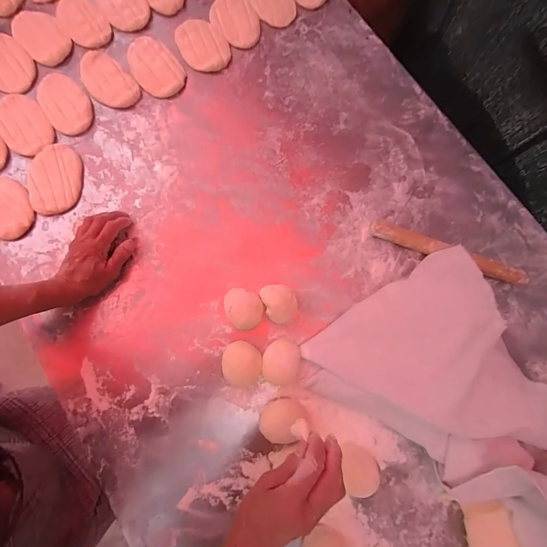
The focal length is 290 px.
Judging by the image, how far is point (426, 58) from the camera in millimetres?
1068

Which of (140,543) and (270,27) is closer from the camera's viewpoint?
(140,543)

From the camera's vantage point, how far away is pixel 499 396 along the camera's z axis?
364mm

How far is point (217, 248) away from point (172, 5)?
0.531 m

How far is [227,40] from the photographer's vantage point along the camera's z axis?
0.588 metres

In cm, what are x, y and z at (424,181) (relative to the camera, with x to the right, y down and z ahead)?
(26.7, -16.2, 52.1)

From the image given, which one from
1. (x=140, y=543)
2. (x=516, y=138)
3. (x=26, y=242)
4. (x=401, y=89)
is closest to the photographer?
(x=140, y=543)

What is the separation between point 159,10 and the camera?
0.608 m

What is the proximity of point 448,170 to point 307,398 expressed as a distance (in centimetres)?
46.2

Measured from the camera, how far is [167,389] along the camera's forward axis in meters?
0.439

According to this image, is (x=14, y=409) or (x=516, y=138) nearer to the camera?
(x=14, y=409)

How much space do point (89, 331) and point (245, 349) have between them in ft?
0.809

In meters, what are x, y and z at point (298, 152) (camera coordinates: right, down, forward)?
(0.046, -0.221, 0.536)

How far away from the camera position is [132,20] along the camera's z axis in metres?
0.584

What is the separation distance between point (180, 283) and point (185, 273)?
19mm

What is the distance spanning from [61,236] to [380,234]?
1.733 ft

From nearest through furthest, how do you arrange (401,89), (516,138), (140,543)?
(140,543) < (401,89) < (516,138)

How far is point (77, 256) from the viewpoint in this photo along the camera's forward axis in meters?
0.437

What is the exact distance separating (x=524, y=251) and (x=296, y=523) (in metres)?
0.538

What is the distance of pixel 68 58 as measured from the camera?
56.4cm

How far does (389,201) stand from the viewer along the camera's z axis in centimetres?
51.4

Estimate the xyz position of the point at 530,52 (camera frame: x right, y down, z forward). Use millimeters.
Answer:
(595, -511, 681)

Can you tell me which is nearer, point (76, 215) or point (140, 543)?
point (140, 543)
